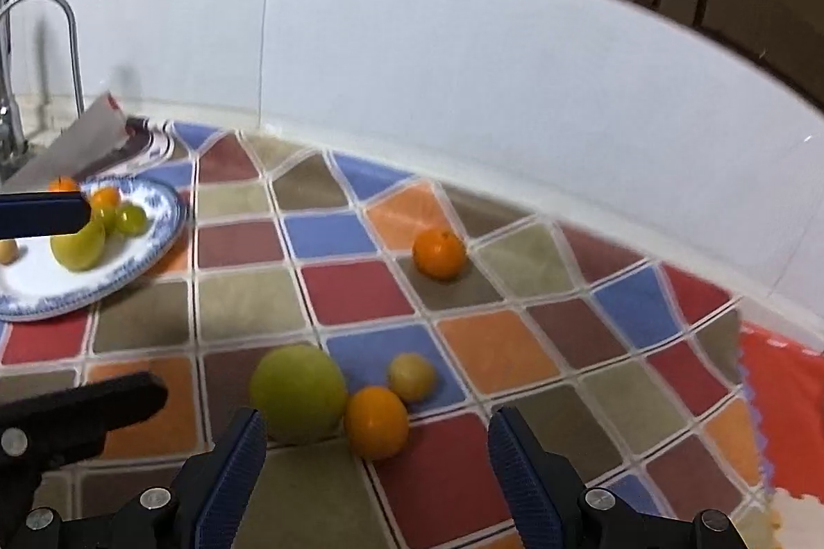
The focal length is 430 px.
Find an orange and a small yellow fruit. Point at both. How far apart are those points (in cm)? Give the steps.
Orange: at (376, 420), depth ≈ 19.6 cm
Small yellow fruit: at (411, 376), depth ≈ 22.8 cm
Difference in the image plane ≈ 2.4 cm
Depth difference = 22.8 - 19.6 = 3.2 cm
Straight-line distance = sqrt(difference in the image plane^2 + depth difference^2) = sqrt(2.4^2 + 3.2^2) = 4.0 cm
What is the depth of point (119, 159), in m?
0.450
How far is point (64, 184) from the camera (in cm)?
32.5
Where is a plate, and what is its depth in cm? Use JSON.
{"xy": [32, 288], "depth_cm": 25.7}
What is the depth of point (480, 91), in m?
0.337
